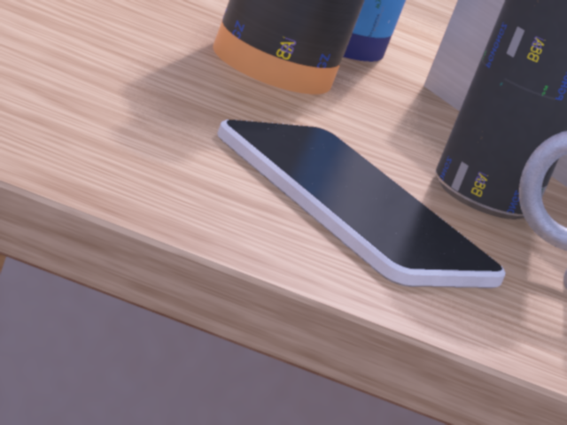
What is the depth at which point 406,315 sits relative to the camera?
84.5 centimetres

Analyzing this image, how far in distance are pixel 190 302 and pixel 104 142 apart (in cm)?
10.8

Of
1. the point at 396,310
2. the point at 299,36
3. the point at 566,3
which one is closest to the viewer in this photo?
the point at 396,310

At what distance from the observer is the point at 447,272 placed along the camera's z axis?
88.5 cm

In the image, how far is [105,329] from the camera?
1.82 meters

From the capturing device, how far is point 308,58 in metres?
1.06

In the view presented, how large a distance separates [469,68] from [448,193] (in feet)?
0.49

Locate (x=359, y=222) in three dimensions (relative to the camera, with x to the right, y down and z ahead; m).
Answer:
(0.033, 0.004, 0.901)

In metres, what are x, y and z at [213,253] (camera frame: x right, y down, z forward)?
(-0.028, 0.016, 0.834)

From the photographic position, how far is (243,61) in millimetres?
1065

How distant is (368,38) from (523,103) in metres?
0.20

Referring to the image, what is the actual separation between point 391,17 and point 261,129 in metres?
0.22

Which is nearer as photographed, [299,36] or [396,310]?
[396,310]

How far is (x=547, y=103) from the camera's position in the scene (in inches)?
38.34

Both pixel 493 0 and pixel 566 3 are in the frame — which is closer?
pixel 566 3

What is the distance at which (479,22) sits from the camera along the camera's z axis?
3.715 ft

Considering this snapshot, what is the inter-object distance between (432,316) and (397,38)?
1.342 ft

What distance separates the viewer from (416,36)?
1.26 m

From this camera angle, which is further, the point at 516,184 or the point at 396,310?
the point at 516,184

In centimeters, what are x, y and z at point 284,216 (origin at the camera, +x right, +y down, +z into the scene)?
(0.1, 0.2, 90.0)

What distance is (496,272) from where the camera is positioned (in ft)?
2.97

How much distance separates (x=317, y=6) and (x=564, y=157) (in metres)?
0.15

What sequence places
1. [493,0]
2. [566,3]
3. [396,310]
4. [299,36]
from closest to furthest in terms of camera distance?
[396,310]
[566,3]
[299,36]
[493,0]
